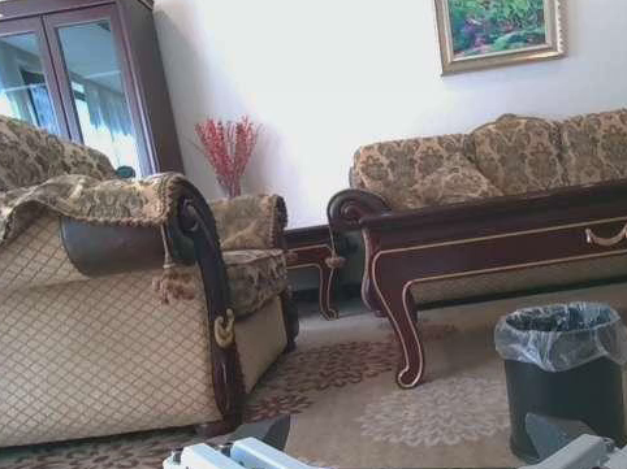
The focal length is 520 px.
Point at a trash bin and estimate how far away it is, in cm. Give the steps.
Pixel: (565, 352)
Opposite edges: (507, 388), (621, 371)
Span in pixels = √((621 − 507)² + (388 − 371)²) = 115 px
Physical span ≈ 20.4 cm
Depth = focal length × physical span ÷ span in pixels = 520 × 20.4 ÷ 115 = 92.2 cm
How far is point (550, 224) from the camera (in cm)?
142.9
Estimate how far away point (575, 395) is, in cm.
90.2
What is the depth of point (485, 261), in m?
1.454
